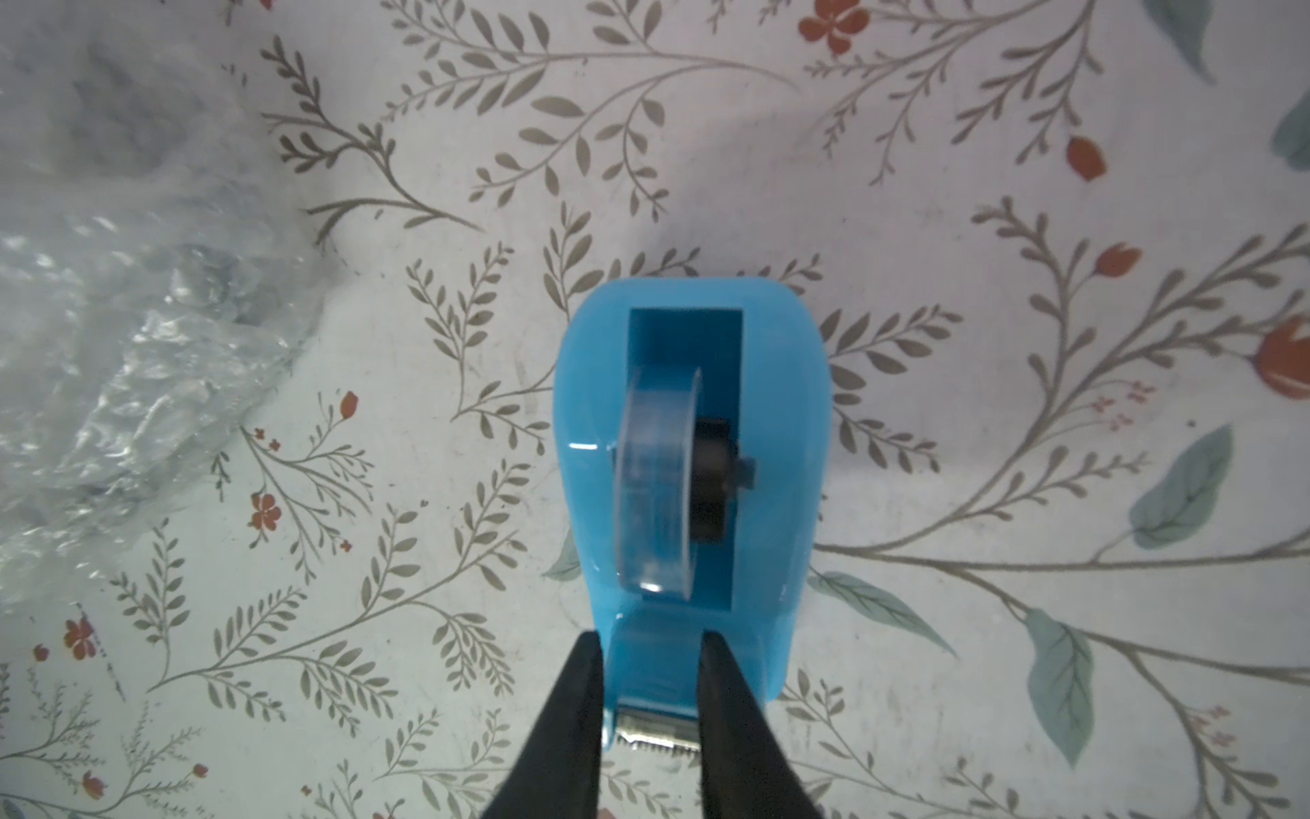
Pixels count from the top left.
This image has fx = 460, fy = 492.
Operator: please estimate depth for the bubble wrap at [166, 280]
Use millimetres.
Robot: 102 mm, roughly.
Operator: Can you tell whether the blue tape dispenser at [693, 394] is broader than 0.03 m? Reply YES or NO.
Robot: YES
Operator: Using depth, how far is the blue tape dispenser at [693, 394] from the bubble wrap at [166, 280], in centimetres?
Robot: Best guess: 12.0 cm.
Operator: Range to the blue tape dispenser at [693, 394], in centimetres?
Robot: It's about 8.3 cm away.
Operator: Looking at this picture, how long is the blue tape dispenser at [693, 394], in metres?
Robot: Looks like 0.090 m.
